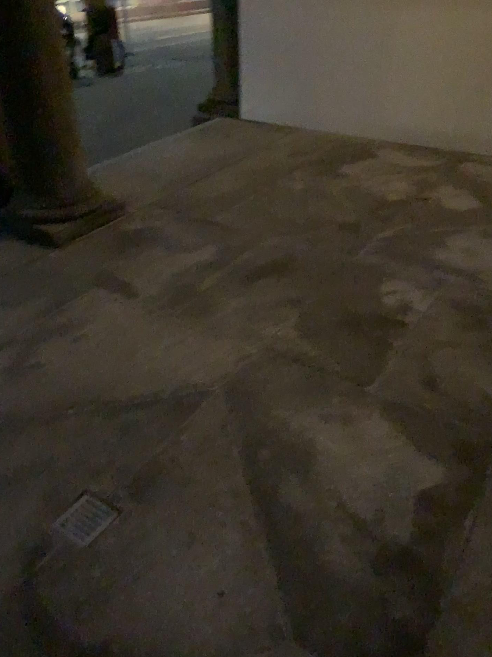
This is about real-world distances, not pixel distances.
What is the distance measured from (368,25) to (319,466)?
3.98 meters

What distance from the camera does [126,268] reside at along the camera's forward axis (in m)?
2.98

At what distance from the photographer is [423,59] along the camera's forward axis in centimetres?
432

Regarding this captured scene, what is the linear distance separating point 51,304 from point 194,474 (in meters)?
1.31

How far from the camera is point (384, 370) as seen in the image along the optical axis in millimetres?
2218

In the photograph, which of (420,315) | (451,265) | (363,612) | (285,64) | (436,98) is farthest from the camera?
(285,64)

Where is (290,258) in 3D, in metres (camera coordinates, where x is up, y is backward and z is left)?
(0.39, -3.05, -0.25)

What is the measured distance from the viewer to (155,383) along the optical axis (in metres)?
2.19

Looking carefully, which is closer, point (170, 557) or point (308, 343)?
point (170, 557)

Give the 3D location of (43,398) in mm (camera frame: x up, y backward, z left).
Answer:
(-269, -2120, 778)

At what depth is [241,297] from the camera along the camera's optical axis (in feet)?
8.90

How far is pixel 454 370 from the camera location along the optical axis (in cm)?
221

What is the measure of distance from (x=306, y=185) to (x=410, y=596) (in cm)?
307

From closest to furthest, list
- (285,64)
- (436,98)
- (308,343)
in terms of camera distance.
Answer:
(308,343) → (436,98) → (285,64)

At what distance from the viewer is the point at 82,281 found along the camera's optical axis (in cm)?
286

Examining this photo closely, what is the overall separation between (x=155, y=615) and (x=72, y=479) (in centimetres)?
55

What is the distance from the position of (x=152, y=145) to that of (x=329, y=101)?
64.1 inches

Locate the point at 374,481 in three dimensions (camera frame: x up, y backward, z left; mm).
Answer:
(-488, -1760, -407)

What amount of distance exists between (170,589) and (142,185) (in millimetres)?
3183

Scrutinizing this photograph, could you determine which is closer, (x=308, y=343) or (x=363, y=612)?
(x=363, y=612)

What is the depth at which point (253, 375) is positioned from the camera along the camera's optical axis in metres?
2.21

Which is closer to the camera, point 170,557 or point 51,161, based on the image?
point 170,557

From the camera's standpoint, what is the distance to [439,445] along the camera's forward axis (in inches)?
74.0
